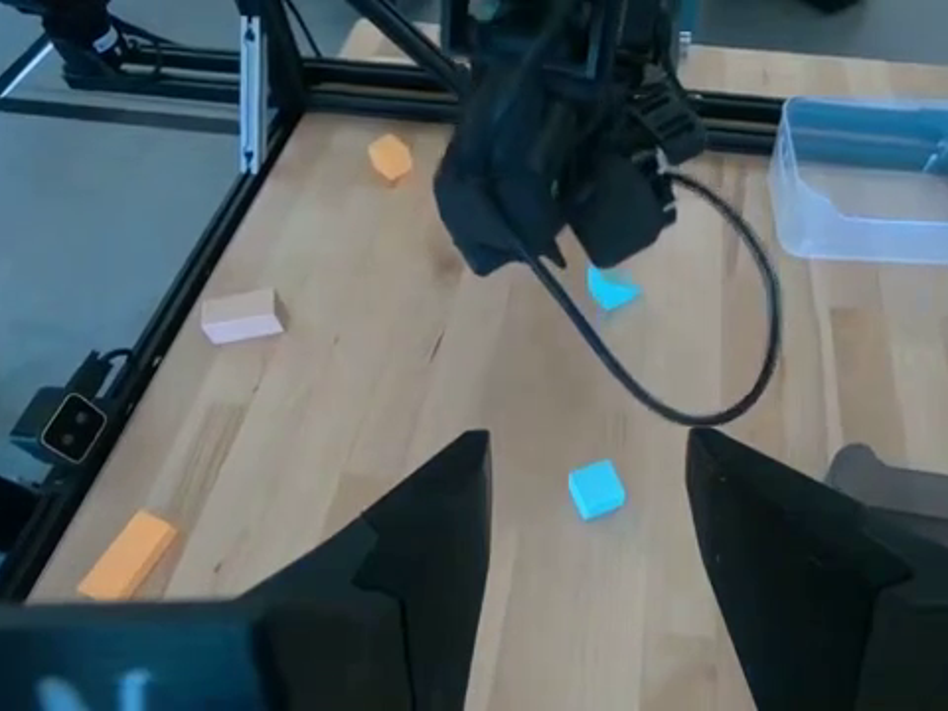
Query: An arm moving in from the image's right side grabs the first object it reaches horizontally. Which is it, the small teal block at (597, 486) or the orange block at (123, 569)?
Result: The small teal block.
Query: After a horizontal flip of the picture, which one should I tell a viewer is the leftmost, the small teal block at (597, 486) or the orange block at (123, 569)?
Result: The small teal block.
